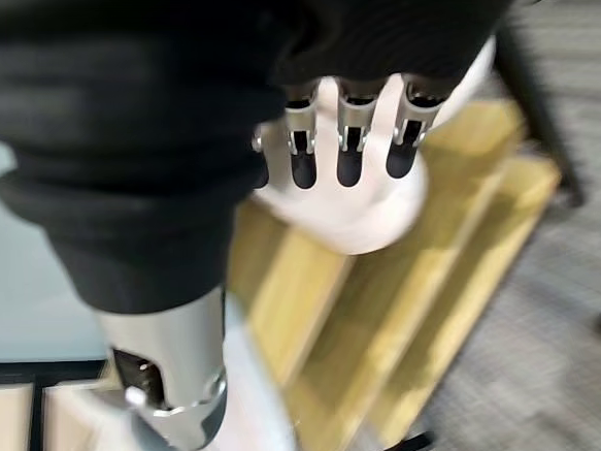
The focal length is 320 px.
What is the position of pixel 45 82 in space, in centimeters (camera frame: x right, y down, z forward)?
(-3.1, -1.7, 3.9)

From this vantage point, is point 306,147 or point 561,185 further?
point 561,185

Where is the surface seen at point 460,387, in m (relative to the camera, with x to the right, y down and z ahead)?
(0.290, 0.294, 0.581)

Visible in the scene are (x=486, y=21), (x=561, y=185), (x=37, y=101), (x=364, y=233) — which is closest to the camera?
(x=37, y=101)

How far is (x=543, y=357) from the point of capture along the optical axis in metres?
0.515

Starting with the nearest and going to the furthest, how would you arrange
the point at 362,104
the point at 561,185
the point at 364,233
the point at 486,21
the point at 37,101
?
the point at 37,101
the point at 486,21
the point at 362,104
the point at 364,233
the point at 561,185

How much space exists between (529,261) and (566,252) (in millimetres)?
52

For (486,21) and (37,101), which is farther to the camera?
(486,21)

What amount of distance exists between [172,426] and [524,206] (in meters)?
0.573

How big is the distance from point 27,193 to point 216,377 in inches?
1.96

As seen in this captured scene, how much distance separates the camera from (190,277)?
55mm

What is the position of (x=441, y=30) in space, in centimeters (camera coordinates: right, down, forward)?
(2.7, -3.7, 6.6)

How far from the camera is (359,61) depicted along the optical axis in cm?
6.9

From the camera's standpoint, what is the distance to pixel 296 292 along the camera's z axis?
31.9cm

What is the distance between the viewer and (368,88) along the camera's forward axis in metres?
0.118

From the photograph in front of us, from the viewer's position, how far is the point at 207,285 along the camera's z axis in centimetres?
5.9

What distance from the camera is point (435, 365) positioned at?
1.740 ft

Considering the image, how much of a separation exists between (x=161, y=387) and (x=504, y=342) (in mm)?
645

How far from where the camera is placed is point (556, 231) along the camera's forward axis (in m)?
0.549

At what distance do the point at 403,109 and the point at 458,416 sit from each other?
62.8 cm

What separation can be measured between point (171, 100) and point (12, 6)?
0.059 feet

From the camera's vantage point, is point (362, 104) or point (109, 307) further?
point (362, 104)

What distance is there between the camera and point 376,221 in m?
0.240
